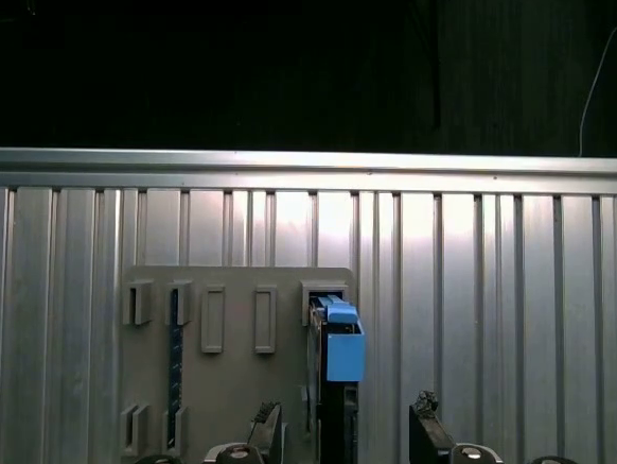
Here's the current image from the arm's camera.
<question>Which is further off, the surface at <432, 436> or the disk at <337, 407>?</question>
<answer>the disk at <337, 407></answer>
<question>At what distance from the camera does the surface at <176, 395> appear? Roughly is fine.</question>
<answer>about 36 centimetres</answer>
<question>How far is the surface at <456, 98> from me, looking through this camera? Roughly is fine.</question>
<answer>about 122 centimetres</answer>
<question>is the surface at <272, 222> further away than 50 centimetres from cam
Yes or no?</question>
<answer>no</answer>
